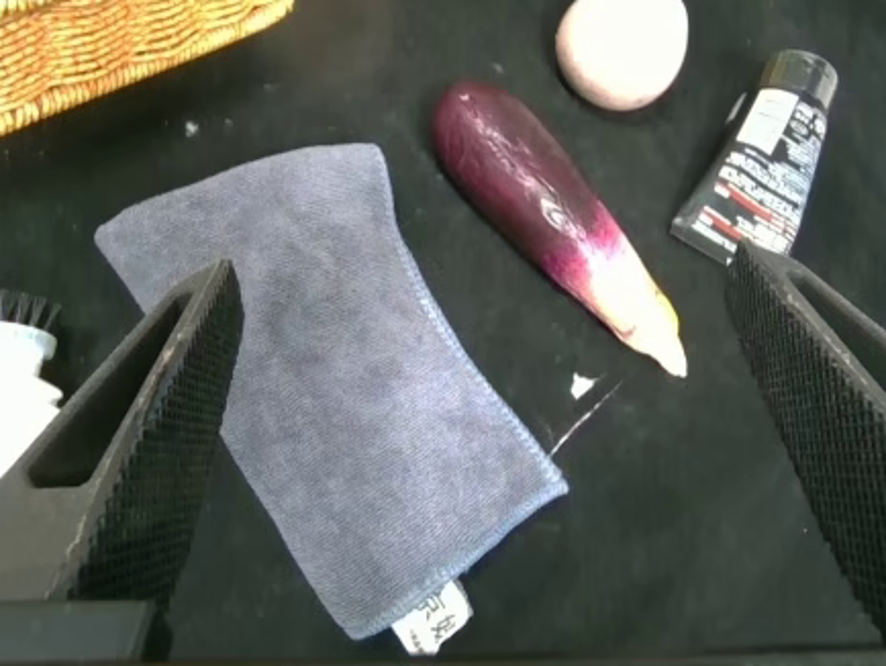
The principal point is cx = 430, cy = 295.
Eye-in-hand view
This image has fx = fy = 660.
1. I need the 3D location of the purple vegetable in the camera's coordinate frame (x right, y forward, z up). What is it in cm?
(3.6, 28.7, 5.4)
